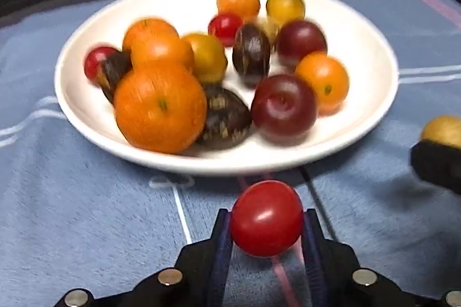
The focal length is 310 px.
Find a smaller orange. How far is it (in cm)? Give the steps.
Location: (322, 71)
Edges: (309, 54), (341, 104)
Span in pixels = sqrt((341 - 309)**2 + (104 - 54)**2) = 59 px
True span ~ 3.8 cm
Depth = focal length * true span / span in pixels = 310 * 3.8 / 59 = 20.0 cm
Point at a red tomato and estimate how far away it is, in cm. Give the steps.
Location: (269, 212)
Edges: (266, 180), (266, 256)
Span in pixels = 256 - 180 = 76 px
True span ~ 2.9 cm
Depth = focal length * true span / span in pixels = 310 * 2.9 / 76 = 11.8 cm
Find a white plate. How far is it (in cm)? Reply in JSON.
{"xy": [187, 3], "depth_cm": 28.6}
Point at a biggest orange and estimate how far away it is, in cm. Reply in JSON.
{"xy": [159, 101], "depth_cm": 12.7}
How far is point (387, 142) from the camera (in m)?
0.200
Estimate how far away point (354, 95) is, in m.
0.217
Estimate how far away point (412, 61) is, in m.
0.279
